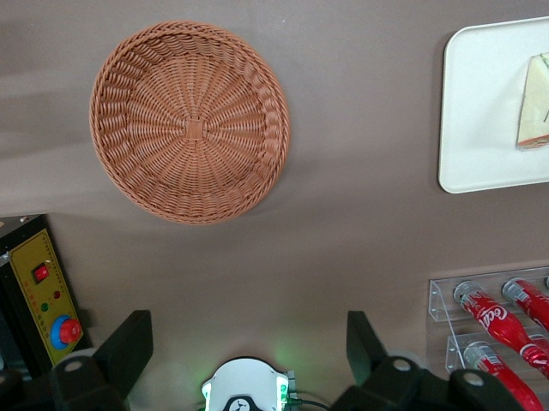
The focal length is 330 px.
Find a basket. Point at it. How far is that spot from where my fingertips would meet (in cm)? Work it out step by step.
Where the fingertips would meet: at (252, 316), depth ≈ 16.3 cm
Basket: at (190, 122), depth ≈ 52.3 cm
Forward = object depth − fingertip depth = 52.3 − 16.3 = 36.0 cm
Right of the fingertips ≈ -12.5 cm
Down from the fingertips ≈ -19.1 cm
Total distance = √(forward² + right² + down²) = √(36.0² + (-12.5)² + (-19.1)²) = 42.6 cm
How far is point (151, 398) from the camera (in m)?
0.737
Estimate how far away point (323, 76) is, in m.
0.519
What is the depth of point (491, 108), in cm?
54.4
